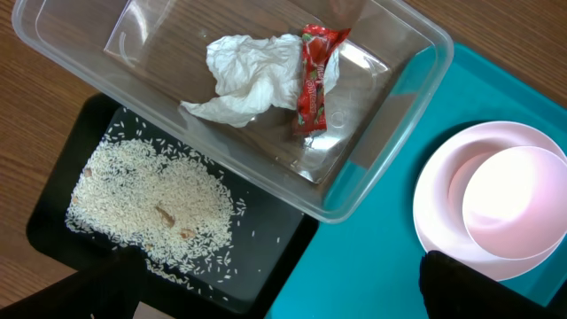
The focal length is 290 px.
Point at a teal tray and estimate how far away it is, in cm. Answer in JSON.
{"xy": [353, 279], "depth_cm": 35.3}
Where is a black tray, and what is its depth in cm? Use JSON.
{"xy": [272, 218], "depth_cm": 34.2}
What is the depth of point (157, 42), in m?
0.31
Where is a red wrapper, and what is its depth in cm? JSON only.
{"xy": [323, 39], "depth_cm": 29.9}
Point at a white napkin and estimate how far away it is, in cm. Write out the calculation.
Position in the image: (254, 66)
Opposite edges: (241, 35), (241, 127)
Size in the image = 127 - 35 = 92 px
True size: about 9.7 cm
Distance = focal length * true size / size in the image = 290 * 9.7 / 92 = 30.6 cm
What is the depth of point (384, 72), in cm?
32.4
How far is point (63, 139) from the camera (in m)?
0.33
